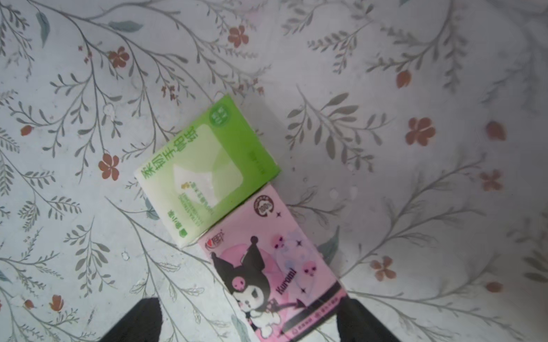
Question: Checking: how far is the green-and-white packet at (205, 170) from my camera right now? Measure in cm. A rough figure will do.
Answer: 13 cm.

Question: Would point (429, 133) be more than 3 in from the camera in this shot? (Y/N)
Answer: Y.

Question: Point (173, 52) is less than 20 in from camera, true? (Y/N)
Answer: Y.

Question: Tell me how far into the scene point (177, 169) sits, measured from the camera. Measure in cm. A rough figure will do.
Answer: 13 cm.

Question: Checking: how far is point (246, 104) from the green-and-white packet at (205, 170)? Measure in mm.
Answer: 55 mm.

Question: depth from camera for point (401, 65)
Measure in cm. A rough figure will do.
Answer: 16 cm.

